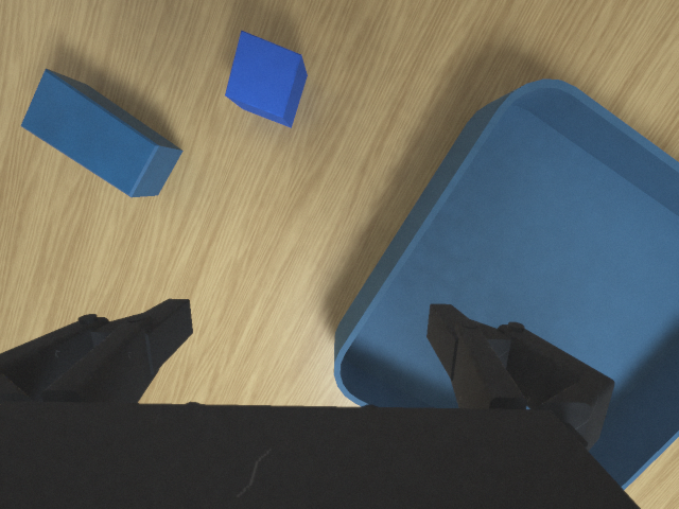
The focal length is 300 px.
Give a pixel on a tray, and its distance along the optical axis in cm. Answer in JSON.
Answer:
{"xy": [539, 261], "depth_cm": 26.3}

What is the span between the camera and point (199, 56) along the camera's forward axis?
0.227 metres

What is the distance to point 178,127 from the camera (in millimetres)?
238

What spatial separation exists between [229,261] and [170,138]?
0.110 m

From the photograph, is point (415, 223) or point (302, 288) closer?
point (415, 223)

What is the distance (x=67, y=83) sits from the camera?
0.199m

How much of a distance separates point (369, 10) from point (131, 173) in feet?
0.691

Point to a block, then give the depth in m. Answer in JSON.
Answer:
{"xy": [100, 136], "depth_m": 0.205}

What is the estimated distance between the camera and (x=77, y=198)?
0.251m

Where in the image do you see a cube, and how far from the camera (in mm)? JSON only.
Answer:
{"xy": [266, 79], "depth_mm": 194}

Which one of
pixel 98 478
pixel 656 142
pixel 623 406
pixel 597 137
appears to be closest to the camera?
pixel 98 478

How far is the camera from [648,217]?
0.835ft

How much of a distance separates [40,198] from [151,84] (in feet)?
0.450

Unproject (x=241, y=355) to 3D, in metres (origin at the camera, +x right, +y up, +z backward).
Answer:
(-0.094, -0.098, -0.287)

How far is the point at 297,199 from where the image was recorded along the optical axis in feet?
0.828

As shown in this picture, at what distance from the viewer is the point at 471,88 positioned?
23.3cm

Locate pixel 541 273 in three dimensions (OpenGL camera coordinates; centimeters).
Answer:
(18.0, -1.7, -26.6)

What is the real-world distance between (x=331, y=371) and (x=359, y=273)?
104mm

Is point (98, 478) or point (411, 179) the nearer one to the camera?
point (98, 478)

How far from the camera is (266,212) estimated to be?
25.5 cm
